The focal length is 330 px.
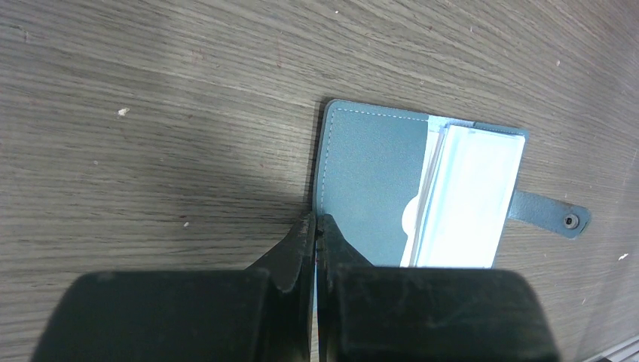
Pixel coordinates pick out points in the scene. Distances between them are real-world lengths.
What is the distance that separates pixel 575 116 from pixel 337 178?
0.221 m

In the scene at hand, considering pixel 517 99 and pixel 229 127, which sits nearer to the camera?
pixel 229 127

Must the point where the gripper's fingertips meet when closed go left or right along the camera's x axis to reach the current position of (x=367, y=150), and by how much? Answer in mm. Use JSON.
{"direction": "right", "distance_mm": 25}

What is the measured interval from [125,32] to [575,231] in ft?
0.798

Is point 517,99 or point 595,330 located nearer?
point 517,99

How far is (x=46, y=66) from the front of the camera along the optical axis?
0.305 ft

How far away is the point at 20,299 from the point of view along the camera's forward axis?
10.5 cm

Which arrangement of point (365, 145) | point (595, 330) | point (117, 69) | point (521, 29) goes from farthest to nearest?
point (595, 330) → point (521, 29) → point (365, 145) → point (117, 69)

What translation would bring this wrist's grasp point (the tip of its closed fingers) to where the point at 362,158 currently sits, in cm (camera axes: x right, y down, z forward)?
(2.3, -2.9, 0.5)

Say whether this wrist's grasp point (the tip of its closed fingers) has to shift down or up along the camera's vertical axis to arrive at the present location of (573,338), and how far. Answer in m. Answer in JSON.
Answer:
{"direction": "down", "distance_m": 0.171}

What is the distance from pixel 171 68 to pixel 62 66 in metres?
0.030

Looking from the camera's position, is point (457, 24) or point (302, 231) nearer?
point (302, 231)

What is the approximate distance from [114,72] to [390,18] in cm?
11.3

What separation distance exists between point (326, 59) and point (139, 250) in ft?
0.343

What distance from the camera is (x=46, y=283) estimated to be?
0.107 meters

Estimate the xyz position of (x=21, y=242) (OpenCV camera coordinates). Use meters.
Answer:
(-0.094, 0.019, 0.101)

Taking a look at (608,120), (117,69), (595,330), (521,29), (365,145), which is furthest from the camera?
(595,330)

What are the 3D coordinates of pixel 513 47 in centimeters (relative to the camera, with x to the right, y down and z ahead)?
(11.6, -8.1, 19.3)

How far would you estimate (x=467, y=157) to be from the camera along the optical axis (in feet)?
0.629

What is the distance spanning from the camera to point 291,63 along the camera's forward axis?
0.422 ft

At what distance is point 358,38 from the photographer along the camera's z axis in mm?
140

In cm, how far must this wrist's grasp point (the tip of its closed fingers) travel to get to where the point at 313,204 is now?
0.8

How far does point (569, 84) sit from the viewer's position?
0.769 ft

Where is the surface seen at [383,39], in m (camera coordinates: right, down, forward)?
(0.029, -0.065, 0.147)

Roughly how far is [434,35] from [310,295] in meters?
0.139

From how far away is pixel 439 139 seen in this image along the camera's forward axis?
0.177 m

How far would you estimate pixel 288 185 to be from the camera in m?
0.143
